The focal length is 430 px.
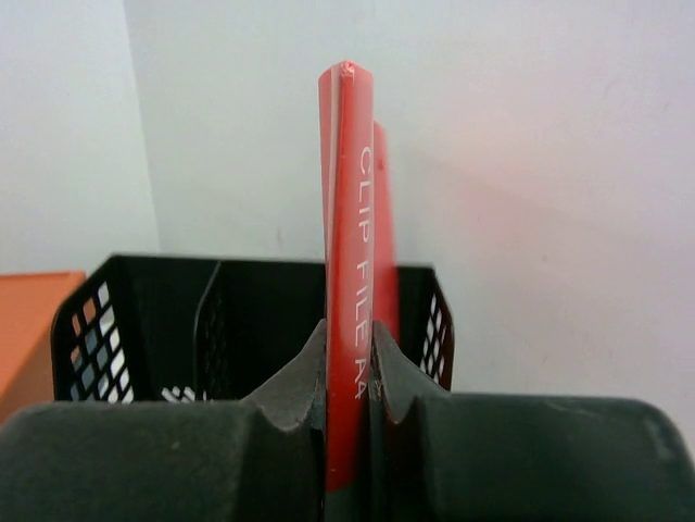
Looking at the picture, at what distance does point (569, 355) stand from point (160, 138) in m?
0.669

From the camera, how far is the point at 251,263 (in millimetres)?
329

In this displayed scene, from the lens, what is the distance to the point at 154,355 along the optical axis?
1.185 ft

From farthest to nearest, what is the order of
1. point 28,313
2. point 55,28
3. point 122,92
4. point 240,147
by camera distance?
point 122,92, point 55,28, point 240,147, point 28,313

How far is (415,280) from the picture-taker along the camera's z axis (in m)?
0.344

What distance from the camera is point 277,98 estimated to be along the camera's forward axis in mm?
469

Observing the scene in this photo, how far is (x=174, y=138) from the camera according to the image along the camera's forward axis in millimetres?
663

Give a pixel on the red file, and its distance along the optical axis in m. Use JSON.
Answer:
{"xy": [348, 272], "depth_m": 0.094}

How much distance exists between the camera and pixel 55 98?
630mm

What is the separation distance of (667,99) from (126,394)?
426 millimetres

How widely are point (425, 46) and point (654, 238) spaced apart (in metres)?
0.213

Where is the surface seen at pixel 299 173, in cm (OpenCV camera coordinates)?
(-6.0, -10.1, 47.6)

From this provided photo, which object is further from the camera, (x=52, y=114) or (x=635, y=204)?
(x=52, y=114)

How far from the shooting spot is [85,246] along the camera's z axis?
2.398 feet

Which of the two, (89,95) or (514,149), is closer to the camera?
(514,149)

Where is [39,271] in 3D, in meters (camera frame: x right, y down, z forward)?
(-0.515, 0.012, 0.695)

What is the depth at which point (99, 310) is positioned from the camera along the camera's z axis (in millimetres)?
305

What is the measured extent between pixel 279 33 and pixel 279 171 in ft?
0.473
